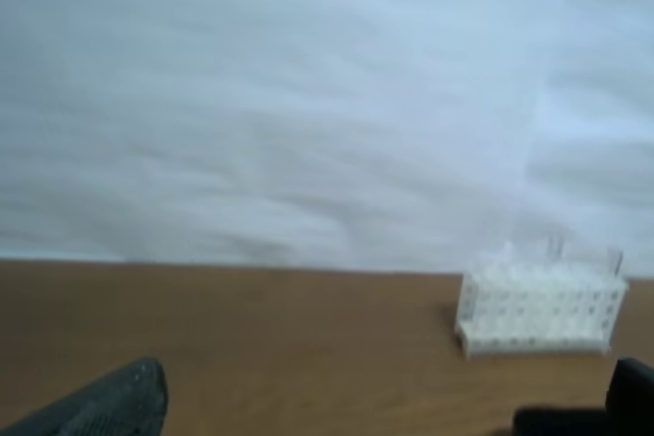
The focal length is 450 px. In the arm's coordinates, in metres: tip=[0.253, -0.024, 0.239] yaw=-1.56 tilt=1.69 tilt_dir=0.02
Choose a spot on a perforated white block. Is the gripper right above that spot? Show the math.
Perforated white block: at (535, 309)
Where the gripper would land: below the picture
Offset right in the picture ≈ 0.178 m
Offset up in the picture ≈ 0.371 m
Picture right, in the arm's axes = (cos(yaw), sin(yaw)) = (cos(-1.56), sin(-1.56)) = (0.011, -1.000)
Picture up, in the arm's axes = (-sin(yaw), cos(yaw)) = (1.000, 0.011)
Move = offset right · picture right + offset up · picture up = 0.178 · (0.011, -1.000) + 0.371 · (1.000, 0.011) = (0.373, -0.174) m
Target = tip + move = (0.253, -0.024) + (0.373, -0.174) = (0.626, -0.198) m
Length of the move = √(0.373² + (-0.174)²) = 0.412 m
Lined up (within 0.02 m)? 0.412 ≥ 0.02, so no
